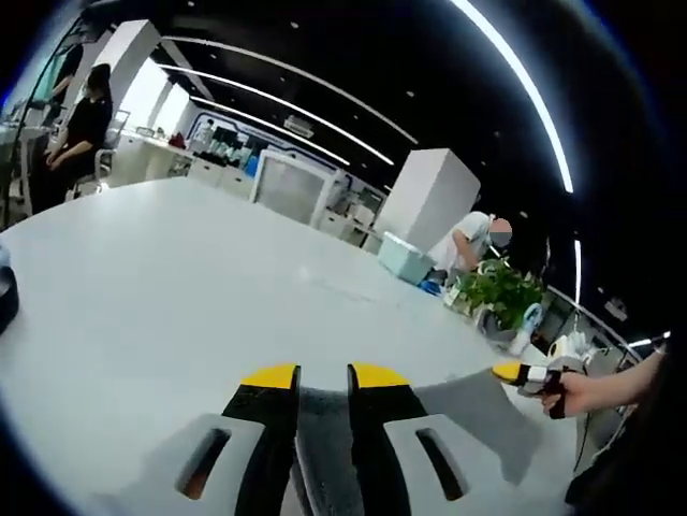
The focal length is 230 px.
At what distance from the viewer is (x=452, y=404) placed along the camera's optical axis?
19.8cm

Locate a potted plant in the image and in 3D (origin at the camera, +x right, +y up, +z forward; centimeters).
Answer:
(496, 295), at (59.2, -12.3, 66.0)

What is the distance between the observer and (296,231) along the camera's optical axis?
2.449 feet

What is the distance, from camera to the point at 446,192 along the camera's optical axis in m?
3.170

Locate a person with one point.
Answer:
(75, 133)

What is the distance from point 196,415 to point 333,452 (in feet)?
0.300

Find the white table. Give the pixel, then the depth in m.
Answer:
(161, 290), 0.178 m

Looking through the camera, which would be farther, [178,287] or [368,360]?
[368,360]

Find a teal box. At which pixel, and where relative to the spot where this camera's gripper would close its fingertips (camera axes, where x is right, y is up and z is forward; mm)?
[406, 259], offset (281, 56, 709)

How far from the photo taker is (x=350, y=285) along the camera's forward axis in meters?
0.490

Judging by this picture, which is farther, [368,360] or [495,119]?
[495,119]

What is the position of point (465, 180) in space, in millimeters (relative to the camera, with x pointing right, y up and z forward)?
(2220, 1352, 3169)

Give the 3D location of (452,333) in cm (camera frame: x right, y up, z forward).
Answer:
(30.4, -18.4, 50.0)

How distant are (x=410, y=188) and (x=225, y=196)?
3426mm

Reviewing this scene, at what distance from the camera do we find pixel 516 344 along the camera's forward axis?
0.571m

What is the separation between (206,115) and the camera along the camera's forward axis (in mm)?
4753

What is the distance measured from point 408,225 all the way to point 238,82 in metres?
4.656

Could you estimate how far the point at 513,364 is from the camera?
244 millimetres

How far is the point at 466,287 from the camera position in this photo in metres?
0.769

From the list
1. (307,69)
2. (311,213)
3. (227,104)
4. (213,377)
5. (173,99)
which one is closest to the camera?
(213,377)

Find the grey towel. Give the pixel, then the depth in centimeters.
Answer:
(322, 430), 12.8 centimeters

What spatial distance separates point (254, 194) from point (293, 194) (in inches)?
9.71
